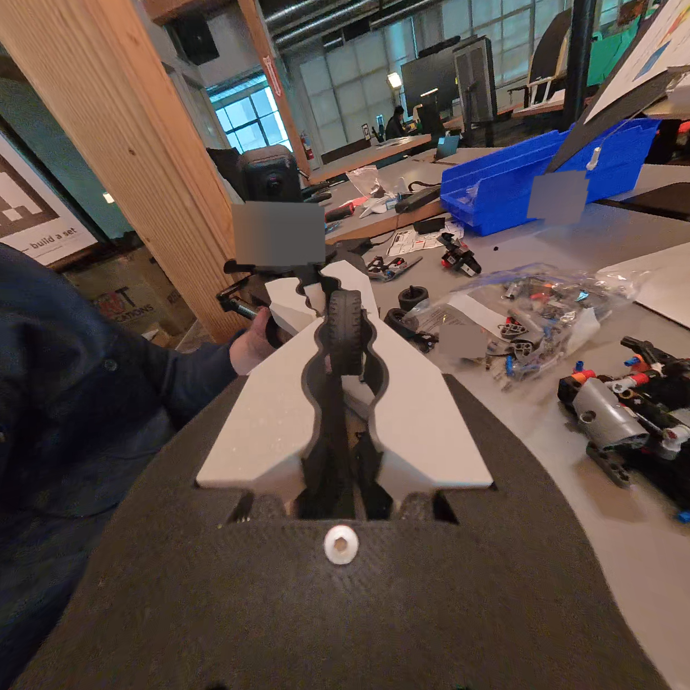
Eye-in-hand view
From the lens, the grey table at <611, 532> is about 17 centimeters away.
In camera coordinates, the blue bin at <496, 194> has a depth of 51 centimeters.
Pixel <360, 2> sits 471 centimeters from the camera.
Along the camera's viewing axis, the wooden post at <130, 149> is 55 centimeters out.
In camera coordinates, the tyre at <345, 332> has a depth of 13 centimeters.
